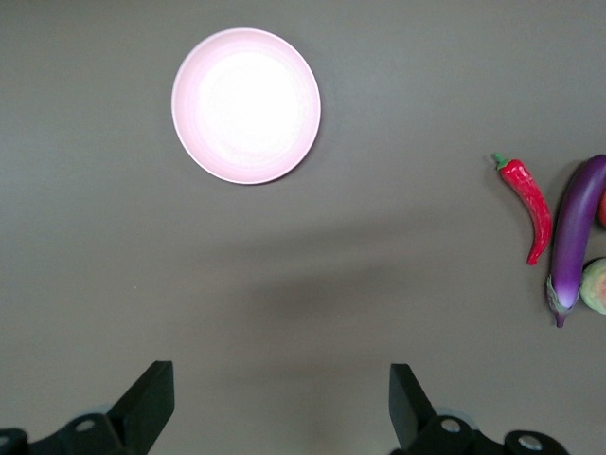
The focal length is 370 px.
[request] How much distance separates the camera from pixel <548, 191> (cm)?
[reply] 52 centimetres.
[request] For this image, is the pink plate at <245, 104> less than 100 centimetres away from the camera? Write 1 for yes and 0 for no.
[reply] 1
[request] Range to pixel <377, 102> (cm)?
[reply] 50 centimetres.
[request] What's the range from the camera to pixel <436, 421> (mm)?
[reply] 108 millimetres.
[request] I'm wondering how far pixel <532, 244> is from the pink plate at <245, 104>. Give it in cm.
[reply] 46 centimetres.
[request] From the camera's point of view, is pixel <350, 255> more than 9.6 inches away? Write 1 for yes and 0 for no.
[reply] 1
